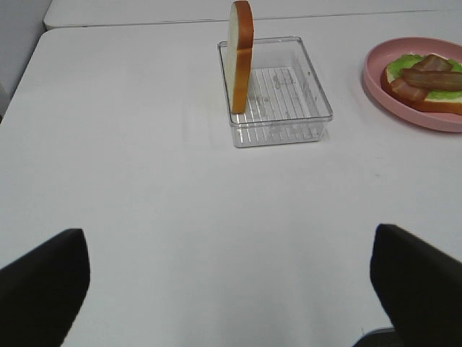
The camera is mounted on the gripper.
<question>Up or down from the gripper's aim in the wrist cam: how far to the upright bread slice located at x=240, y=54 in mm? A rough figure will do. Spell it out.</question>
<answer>Thirty-four millimetres up.</answer>
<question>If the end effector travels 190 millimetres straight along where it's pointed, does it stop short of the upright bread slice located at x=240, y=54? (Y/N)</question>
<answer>Y.</answer>
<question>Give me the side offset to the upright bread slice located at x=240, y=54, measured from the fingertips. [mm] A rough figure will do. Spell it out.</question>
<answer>Nineteen millimetres right.</answer>
